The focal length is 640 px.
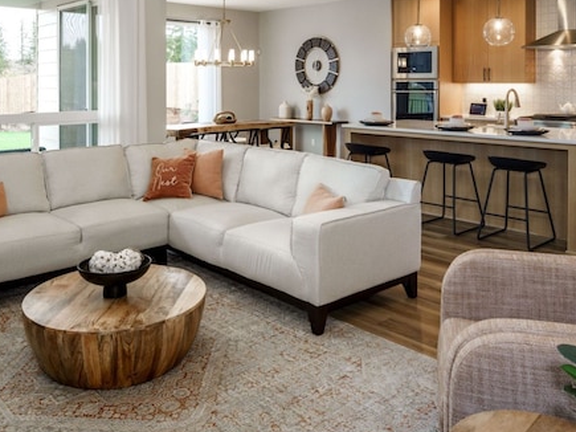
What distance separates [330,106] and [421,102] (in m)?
1.69

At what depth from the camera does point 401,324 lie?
3.72 meters

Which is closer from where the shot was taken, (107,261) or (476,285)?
(476,285)

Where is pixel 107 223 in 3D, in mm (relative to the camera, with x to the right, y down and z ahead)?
(-1226, 49, 4369)

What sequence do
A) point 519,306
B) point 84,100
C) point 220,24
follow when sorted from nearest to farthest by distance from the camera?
point 519,306, point 84,100, point 220,24

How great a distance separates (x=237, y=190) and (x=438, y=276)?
5.41ft

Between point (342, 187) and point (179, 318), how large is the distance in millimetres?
1618

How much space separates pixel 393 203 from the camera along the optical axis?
3.93 metres

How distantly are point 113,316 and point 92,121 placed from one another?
336 cm

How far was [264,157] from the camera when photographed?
16.0 ft

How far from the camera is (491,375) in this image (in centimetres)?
185

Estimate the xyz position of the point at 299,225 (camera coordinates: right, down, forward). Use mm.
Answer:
(65, 54, 3537)

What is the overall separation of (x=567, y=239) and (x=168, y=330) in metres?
3.74

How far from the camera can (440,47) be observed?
8.64 meters

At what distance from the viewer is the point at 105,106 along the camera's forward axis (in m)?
5.79

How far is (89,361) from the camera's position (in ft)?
9.24

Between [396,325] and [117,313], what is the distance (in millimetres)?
1592

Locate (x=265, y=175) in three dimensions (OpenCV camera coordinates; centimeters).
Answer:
(-17, -30, 479)

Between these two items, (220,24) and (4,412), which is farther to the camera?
(220,24)

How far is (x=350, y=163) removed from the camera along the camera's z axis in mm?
4256

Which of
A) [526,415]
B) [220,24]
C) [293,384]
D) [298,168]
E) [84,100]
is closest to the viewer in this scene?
[526,415]

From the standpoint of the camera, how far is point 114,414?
2.70m

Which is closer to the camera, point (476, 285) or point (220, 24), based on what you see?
point (476, 285)
